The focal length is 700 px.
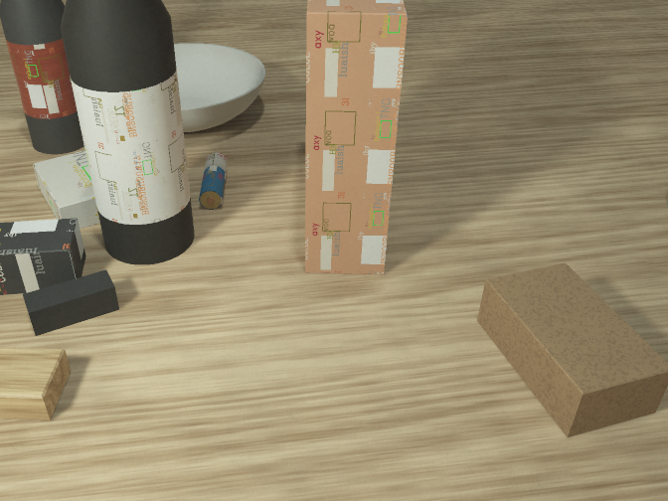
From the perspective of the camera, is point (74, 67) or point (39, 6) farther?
point (39, 6)

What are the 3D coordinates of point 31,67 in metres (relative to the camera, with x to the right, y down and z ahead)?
(-0.287, -0.174, 0.648)

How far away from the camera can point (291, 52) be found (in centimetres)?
94.4

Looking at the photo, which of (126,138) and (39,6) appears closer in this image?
(126,138)

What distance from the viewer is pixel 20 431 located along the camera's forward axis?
16.69 inches

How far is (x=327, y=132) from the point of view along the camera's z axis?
0.486 m

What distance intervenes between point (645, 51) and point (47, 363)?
0.871 meters

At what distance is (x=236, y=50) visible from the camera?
2.673 ft

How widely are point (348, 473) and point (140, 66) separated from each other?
0.297 m

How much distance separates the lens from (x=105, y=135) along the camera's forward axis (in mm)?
493

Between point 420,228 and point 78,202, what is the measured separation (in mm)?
296

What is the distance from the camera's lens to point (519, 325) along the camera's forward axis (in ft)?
1.529

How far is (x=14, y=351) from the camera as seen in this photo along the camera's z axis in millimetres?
448

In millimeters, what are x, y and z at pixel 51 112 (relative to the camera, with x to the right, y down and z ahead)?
(-280, -136, 678)

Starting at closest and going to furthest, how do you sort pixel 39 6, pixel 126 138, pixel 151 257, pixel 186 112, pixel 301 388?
pixel 301 388
pixel 126 138
pixel 151 257
pixel 39 6
pixel 186 112

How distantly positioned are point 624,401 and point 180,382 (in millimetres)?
279

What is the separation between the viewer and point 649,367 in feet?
1.421
